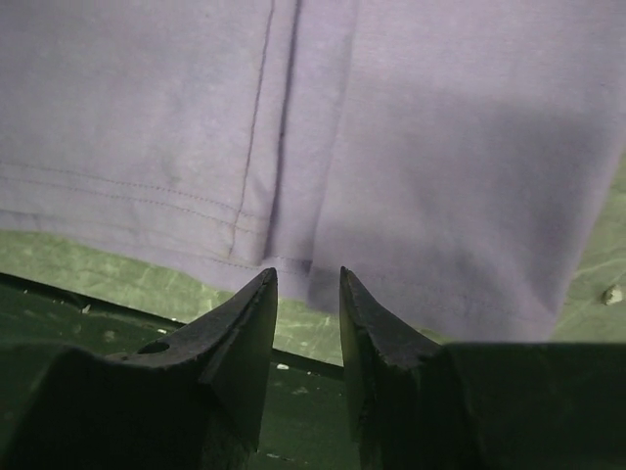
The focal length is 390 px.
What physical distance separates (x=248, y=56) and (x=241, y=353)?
4.13 inches

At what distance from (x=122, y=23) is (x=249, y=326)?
4.82 inches

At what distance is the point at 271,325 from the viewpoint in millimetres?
139

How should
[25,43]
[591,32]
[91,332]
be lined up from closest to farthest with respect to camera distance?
[591,32], [25,43], [91,332]

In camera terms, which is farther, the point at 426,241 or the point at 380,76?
the point at 426,241

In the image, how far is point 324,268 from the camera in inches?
6.64

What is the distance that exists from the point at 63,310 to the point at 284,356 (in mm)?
116

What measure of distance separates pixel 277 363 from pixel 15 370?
0.550 ft

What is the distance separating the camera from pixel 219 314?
0.326ft

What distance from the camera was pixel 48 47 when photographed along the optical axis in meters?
0.147

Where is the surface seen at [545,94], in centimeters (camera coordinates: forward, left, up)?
(13.2, -7.8, 4.8)

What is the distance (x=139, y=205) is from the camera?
0.168 metres

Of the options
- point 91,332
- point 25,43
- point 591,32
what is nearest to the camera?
point 591,32

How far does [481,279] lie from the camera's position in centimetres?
15.9

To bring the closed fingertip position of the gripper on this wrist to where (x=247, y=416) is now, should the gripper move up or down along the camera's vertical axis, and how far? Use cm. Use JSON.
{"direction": "down", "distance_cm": 2.9}

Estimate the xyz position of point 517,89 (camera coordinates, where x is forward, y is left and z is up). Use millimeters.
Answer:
(133, -69, 50)

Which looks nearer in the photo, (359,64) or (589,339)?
(359,64)

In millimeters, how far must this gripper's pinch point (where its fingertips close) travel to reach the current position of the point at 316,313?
35

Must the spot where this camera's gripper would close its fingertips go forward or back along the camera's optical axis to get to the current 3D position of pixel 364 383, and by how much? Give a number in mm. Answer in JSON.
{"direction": "back", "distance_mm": 76}

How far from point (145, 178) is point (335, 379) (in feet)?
0.423

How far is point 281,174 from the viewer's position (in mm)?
156

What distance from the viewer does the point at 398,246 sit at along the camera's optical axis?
0.160 m

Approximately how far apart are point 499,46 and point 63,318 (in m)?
0.231

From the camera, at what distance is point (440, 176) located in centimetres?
14.8

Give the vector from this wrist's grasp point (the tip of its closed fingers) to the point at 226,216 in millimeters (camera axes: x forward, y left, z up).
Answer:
(16, 35, 25)

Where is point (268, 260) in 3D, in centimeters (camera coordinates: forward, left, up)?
(17.2, 2.3, -1.2)

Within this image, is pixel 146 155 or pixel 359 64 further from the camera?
pixel 146 155
